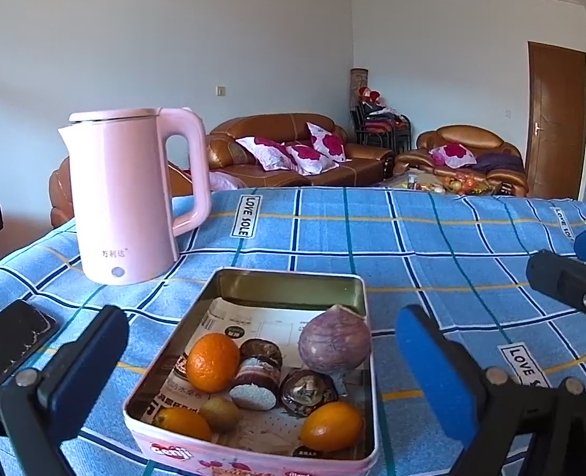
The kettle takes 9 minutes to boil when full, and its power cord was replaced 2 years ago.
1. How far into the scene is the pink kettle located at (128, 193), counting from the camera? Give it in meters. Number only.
0.341
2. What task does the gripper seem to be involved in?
Picking or placing items in a tin
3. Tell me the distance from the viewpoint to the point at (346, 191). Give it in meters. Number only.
0.544
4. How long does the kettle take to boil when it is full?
The kettle takes 9 minutes to boil when full.
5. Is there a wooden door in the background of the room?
Yes, on the right.
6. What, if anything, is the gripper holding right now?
The gripper is not holding anything; its jaws are open.
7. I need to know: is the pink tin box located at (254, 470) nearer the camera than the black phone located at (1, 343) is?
Yes
